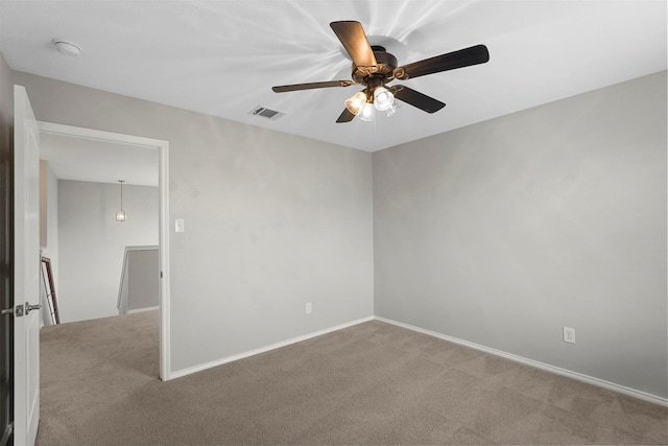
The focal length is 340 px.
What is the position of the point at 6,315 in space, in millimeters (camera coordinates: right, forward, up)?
(-2096, 2195, -595)

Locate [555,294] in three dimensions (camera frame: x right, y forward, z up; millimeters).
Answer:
(1929, 2980, -617)

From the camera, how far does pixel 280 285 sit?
3736 mm

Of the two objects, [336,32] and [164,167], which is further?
[164,167]

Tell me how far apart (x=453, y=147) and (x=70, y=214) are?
7.65m

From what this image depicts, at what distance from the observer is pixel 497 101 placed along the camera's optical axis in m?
2.94

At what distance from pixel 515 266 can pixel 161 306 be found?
3.22 m

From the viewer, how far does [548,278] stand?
119 inches

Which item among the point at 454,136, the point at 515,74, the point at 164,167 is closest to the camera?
the point at 515,74

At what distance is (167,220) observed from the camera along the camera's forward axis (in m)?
2.94

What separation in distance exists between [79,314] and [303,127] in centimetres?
688

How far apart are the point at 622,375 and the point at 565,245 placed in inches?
41.1

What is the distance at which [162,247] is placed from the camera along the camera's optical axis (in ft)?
9.62

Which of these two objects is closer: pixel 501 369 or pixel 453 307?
pixel 501 369

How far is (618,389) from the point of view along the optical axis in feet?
8.65

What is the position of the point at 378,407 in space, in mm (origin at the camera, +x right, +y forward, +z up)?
(316, 2445, -1318)

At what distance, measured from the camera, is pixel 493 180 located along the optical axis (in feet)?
11.1

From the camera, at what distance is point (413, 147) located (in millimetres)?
4145

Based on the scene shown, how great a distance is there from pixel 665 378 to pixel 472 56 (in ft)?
8.85

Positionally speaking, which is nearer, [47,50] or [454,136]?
[47,50]

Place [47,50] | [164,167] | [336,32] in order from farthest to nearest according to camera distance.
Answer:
[164,167], [47,50], [336,32]

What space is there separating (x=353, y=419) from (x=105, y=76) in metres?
2.92

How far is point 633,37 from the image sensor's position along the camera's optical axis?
78.4 inches
